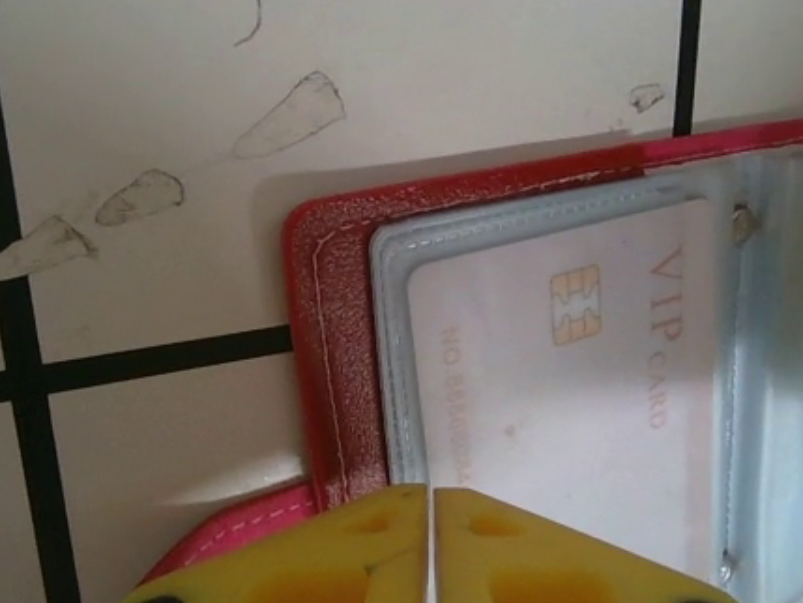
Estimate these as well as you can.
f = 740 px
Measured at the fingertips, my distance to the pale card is thirty-six millimetres.
